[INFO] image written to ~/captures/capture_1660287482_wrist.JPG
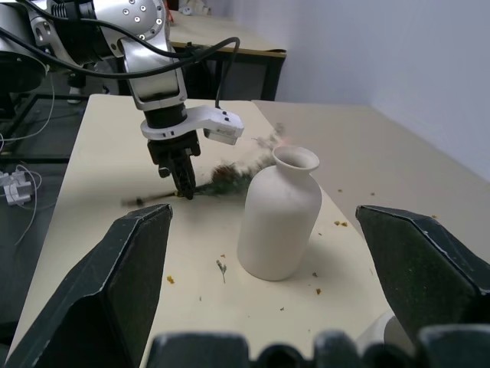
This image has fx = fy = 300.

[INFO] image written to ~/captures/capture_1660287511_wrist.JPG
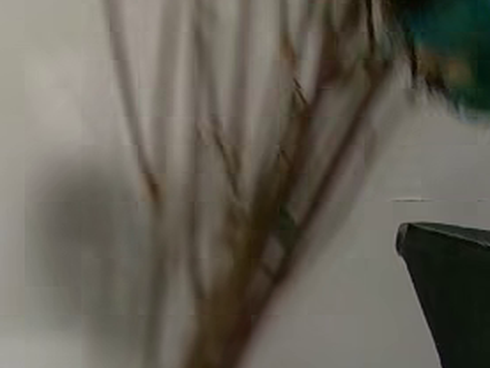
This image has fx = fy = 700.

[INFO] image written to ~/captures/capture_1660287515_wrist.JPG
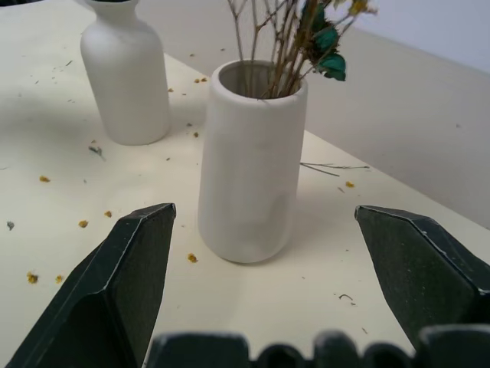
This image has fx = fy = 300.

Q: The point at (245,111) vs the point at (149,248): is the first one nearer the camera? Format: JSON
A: {"answer": false}
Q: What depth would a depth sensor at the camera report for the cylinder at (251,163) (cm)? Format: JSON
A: {"answer_cm": 17.8}
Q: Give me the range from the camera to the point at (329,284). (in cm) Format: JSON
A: {"answer_cm": 23.2}
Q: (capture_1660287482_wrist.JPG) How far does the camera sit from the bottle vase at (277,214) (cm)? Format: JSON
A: {"answer_cm": 28.6}
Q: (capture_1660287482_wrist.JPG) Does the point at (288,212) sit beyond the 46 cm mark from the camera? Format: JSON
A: {"answer": false}
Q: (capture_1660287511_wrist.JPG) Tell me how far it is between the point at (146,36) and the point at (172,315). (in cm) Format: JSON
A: {"answer_cm": 5.1}
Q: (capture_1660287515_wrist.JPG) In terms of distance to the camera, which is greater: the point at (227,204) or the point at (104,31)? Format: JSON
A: {"answer": "point at (104,31)"}
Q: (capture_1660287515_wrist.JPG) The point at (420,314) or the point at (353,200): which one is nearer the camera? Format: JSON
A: {"answer": "point at (420,314)"}
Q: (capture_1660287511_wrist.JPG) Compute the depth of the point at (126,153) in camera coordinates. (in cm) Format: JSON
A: {"answer_cm": 12.7}
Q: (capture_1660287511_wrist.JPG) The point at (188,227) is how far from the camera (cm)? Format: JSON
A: {"answer_cm": 12.8}
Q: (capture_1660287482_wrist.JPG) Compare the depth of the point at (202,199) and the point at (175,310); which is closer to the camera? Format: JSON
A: {"answer": "point at (175,310)"}
